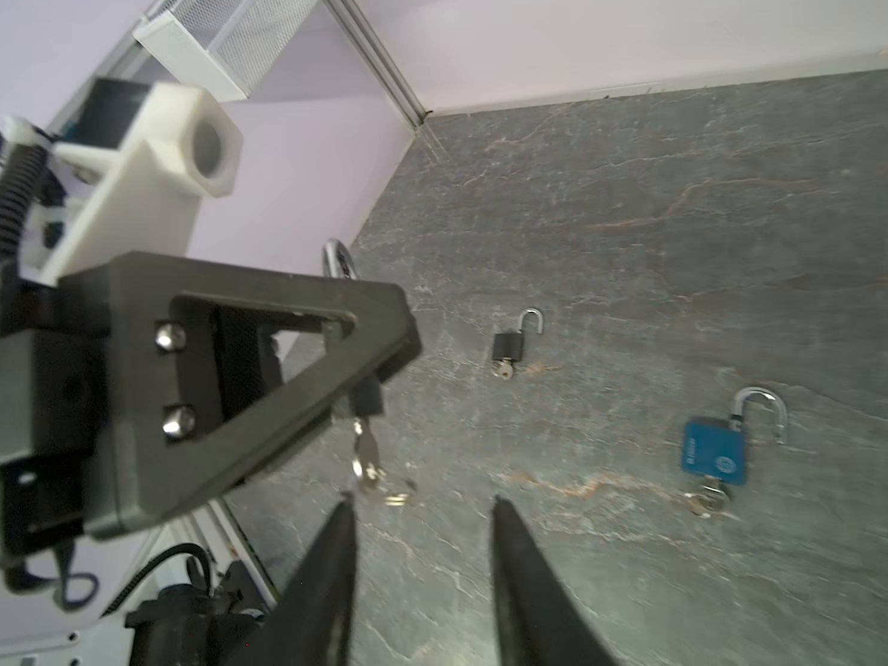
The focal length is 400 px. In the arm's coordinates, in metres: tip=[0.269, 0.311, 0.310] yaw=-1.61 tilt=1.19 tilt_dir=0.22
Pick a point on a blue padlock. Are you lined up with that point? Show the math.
Blue padlock: at (715, 449)
Going straight down, the gripper lands at: (640, 587)
Offset right in the image ≈ 0.078 m
Offset up in the image ≈ 0.076 m
Image right, in the arm's axes = (cos(yaw), sin(yaw)) = (cos(-1.61), sin(-1.61)) = (-0.039, -0.999)
Image up, in the arm's axes = (-sin(yaw), cos(yaw)) = (0.999, -0.039)
Move = offset right · image right + offset up · image up = 0.078 · (-0.039, -0.999) + 0.076 · (0.999, -0.039) = (0.073, -0.081) m
Goal = tip + move = (0.269, 0.311) + (0.073, -0.081) = (0.342, 0.230) m
Length of the move = √(0.073² + (-0.081)²) = 0.109 m
Lined up (within 0.02 m)? 0.109 ≥ 0.02, so no
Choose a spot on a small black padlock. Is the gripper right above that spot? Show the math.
Small black padlock: at (507, 343)
Going straight down, the gripper lands at: (640, 587)
Offset right in the image ≈ -0.069 m
Offset up in the image ≈ 0.209 m
Image right, in the arm's axes = (cos(yaw), sin(yaw)) = (cos(-1.61), sin(-1.61)) = (-0.039, -0.999)
Image up, in the arm's axes = (-sin(yaw), cos(yaw)) = (0.999, -0.039)
Move = offset right · image right + offset up · image up = -0.069 · (-0.039, -0.999) + 0.209 · (0.999, -0.039) = (0.211, 0.061) m
Goal = tip + move = (0.269, 0.311) + (0.211, 0.061) = (0.480, 0.372) m
Length of the move = √(0.211² + 0.061²) = 0.220 m
Lined up (within 0.02 m)? 0.220 ≥ 0.02, so no
